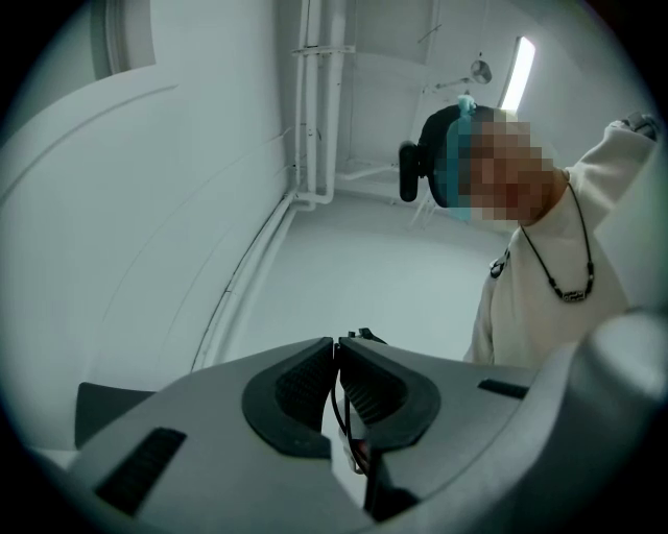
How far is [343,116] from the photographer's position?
163.1 cm

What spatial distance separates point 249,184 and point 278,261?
2.308 feet

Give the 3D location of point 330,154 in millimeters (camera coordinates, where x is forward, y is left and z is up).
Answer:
(1321, 45, 1022)

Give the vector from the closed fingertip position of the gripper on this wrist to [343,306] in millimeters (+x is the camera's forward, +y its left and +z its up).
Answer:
(1109, -62, -294)

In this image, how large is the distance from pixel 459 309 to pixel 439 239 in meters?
0.966

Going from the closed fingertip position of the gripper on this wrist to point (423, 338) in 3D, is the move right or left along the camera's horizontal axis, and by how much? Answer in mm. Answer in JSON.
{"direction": "right", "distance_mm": 699}

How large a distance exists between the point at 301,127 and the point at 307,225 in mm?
1007

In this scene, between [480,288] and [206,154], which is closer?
[206,154]

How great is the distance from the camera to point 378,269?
1470mm

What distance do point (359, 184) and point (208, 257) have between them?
204.2 cm

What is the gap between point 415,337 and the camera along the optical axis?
3.612 ft

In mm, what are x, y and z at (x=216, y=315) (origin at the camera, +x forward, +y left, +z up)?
(777, 701, -315)

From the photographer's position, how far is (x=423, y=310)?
124.4 cm

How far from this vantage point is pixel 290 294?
4.015ft

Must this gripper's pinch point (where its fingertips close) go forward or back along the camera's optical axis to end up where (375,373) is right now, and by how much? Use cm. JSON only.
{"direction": "back", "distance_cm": 4.0}

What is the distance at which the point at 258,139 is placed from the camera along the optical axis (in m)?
0.883

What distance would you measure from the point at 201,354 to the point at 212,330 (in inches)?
5.81

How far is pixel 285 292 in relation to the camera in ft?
4.031

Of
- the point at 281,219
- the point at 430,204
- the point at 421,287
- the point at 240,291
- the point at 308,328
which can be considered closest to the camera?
the point at 240,291

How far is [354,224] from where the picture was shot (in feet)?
6.024

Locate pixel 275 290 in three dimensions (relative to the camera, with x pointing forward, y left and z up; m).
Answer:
(1.229, 0.491, -0.230)

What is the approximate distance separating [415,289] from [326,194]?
4.379 feet

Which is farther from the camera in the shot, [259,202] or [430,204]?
[430,204]

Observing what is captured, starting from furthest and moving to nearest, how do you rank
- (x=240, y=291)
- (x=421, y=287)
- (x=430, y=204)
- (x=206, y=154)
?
(x=430, y=204), (x=421, y=287), (x=240, y=291), (x=206, y=154)

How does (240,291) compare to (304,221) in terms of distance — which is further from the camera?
(304,221)

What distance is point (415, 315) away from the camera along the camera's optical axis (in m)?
1.213

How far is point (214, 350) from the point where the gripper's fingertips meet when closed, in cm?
97.0
